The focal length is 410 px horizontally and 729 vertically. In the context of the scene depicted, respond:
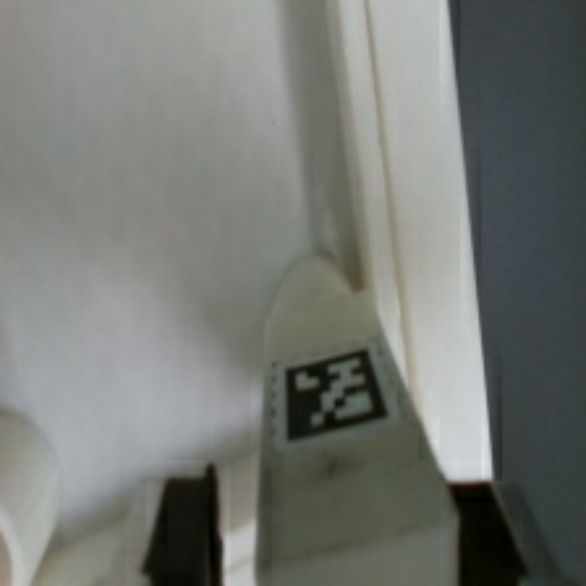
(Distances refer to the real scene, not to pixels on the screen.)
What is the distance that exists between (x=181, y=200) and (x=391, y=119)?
0.071m

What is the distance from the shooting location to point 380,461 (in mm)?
78

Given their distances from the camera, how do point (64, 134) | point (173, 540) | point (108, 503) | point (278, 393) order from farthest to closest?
point (108, 503) > point (64, 134) > point (278, 393) > point (173, 540)

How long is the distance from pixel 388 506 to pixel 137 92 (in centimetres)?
10.8

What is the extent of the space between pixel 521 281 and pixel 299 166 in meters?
0.088

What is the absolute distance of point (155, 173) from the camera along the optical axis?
13.9cm

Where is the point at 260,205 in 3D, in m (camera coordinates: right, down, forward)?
(-0.013, -0.016, 0.143)

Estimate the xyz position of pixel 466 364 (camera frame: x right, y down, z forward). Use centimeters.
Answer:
(5.2, 1.3, 12.8)

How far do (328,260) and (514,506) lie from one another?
8.0cm

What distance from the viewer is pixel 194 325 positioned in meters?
0.148

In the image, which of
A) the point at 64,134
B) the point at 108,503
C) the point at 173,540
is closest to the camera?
the point at 173,540

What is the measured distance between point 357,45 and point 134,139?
0.245 ft

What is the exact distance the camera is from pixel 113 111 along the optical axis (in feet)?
0.441

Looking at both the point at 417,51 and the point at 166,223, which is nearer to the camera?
the point at 417,51

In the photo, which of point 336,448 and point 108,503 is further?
point 108,503

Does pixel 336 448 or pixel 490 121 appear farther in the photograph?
pixel 490 121

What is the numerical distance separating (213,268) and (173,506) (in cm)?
7.3

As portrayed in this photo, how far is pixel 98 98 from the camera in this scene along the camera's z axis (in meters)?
0.134

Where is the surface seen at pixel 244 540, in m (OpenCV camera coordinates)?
(-0.017, 0.047, 0.136)

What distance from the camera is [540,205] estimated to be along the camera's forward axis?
0.501ft

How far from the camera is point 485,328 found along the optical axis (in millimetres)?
159

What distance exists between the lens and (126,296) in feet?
0.474

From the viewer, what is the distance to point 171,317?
5.78 inches
